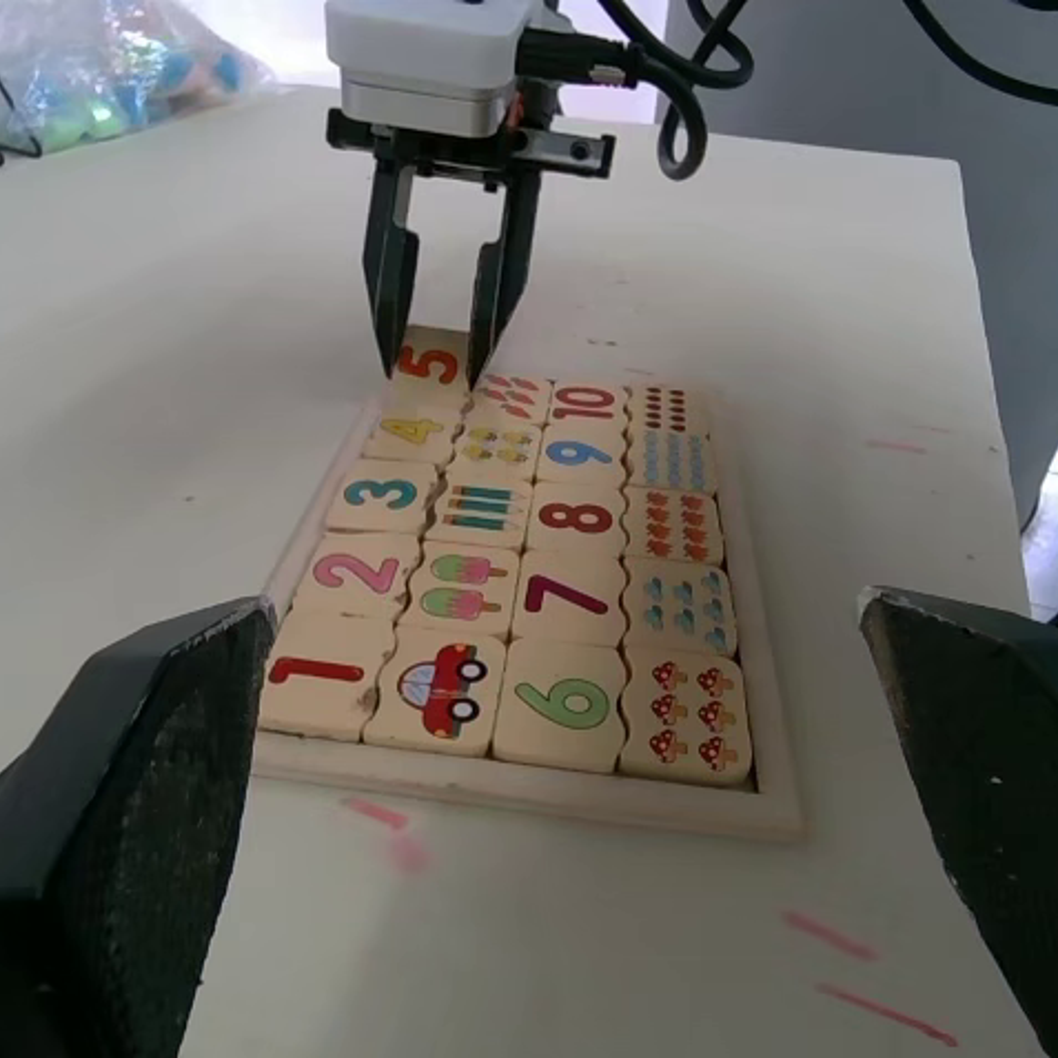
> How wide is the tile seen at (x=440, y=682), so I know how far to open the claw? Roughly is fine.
My estimate is 27 mm.
